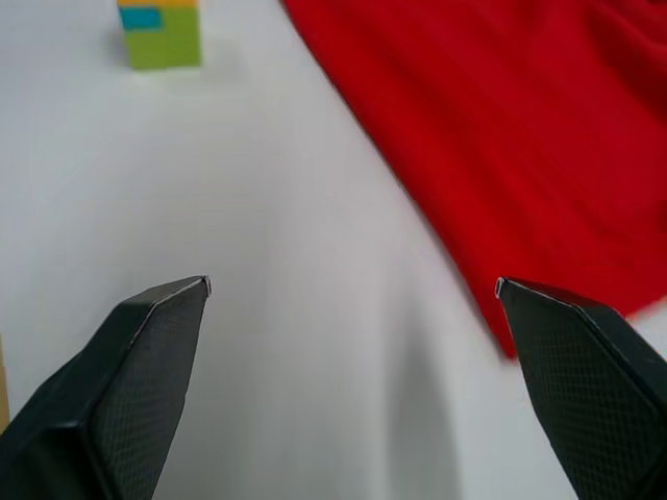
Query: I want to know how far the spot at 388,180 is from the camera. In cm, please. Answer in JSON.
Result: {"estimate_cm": 17.8}
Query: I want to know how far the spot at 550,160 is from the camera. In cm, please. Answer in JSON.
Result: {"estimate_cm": 19.4}
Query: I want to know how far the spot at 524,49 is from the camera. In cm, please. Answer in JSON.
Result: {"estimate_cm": 24.0}
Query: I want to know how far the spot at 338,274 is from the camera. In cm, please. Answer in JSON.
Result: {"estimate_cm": 14.8}
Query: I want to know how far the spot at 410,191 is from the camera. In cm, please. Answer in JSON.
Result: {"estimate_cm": 17.7}
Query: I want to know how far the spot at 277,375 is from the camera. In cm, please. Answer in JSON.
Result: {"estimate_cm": 12.3}
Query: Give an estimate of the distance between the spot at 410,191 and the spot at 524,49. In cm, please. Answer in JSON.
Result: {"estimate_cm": 13.8}
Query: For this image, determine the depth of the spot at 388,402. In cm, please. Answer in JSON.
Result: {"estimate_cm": 12.4}
